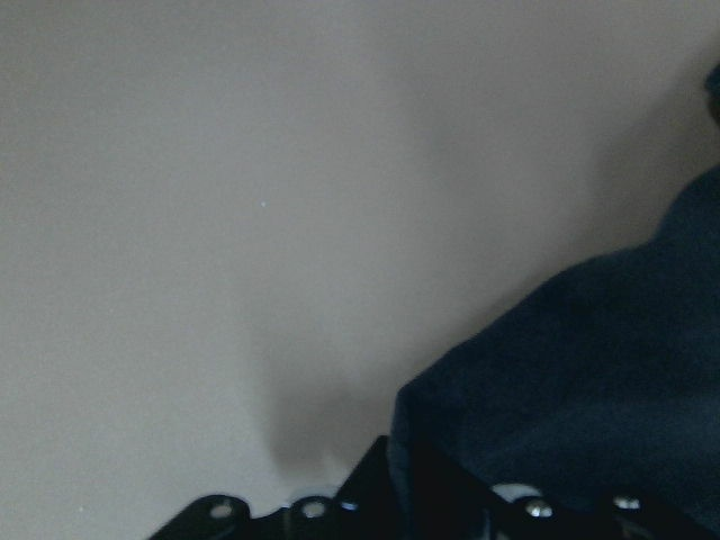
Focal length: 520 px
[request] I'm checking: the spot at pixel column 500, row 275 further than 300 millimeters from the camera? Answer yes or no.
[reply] No.
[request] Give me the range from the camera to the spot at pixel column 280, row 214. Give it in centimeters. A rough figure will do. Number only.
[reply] 18
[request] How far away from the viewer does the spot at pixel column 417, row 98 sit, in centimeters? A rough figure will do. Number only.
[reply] 18
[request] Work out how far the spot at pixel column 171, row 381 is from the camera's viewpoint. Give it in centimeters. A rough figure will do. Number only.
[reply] 17
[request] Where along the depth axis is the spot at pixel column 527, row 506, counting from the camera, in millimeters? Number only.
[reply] 102
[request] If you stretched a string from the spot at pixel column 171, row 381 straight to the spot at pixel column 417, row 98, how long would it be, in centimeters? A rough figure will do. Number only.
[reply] 13
